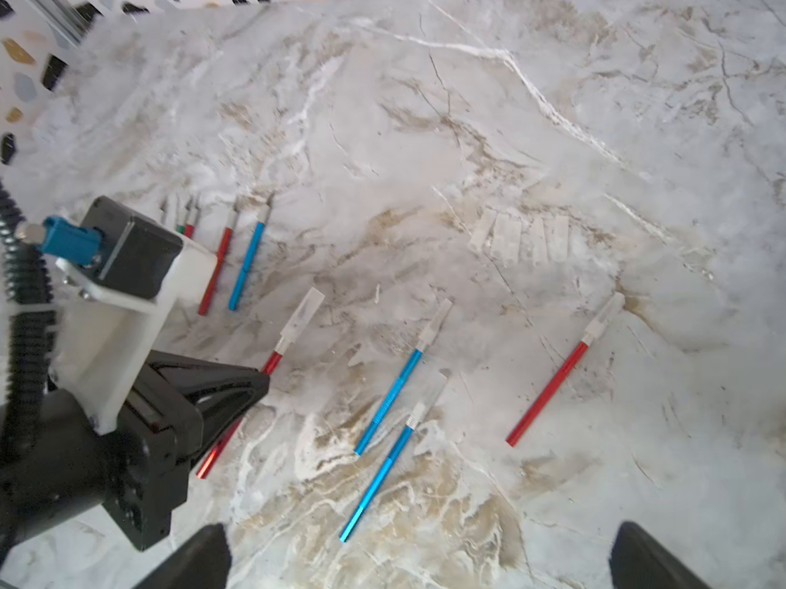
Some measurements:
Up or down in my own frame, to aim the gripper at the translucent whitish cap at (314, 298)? Down
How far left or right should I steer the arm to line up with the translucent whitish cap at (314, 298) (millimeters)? Left by 107 mm
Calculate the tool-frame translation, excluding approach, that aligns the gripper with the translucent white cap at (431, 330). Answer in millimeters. Right by 6 mm / down by 69 mm
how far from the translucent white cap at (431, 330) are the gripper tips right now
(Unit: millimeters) 247 mm
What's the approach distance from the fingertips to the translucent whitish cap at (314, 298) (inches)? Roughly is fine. 11 in
